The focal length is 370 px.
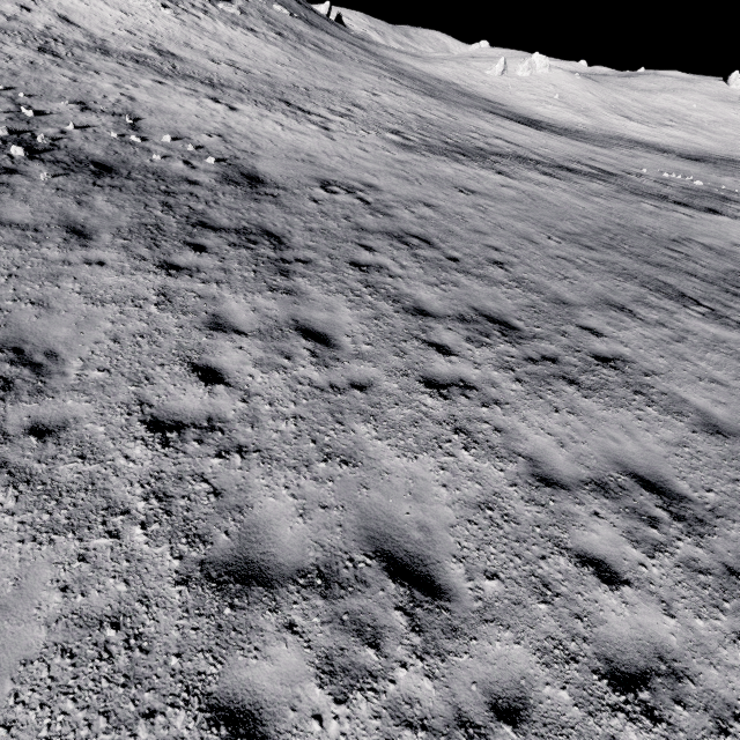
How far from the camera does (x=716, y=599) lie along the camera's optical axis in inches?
174

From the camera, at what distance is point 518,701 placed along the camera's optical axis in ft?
11.1

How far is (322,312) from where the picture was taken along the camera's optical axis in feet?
24.0

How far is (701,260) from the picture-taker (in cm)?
1379

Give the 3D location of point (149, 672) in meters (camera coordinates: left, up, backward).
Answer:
(1.85, -2.54, -3.11)

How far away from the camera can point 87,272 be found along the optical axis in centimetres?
693

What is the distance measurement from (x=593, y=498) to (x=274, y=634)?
14.5 ft

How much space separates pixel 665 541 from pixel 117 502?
22.2 feet

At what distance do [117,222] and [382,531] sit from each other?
893 centimetres

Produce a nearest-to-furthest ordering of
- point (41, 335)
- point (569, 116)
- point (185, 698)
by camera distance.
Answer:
point (185, 698)
point (41, 335)
point (569, 116)

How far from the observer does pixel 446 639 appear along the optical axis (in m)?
3.65

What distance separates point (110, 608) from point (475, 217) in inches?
539

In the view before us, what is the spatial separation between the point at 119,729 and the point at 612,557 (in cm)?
524

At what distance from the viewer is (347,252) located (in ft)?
30.8

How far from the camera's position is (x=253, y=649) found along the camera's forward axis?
3.34m

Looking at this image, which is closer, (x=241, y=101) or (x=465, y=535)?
(x=465, y=535)

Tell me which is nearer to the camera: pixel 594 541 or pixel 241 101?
pixel 594 541

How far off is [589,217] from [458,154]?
8.25 meters

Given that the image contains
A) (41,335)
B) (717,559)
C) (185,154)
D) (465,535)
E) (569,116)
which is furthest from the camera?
(569,116)

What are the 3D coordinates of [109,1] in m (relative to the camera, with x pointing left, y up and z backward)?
(19.07, 26.94, -27.06)

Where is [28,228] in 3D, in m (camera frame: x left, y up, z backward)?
(7.06, 2.93, -7.65)

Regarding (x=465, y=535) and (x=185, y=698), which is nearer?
(x=185, y=698)

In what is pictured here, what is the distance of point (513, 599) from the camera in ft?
13.2
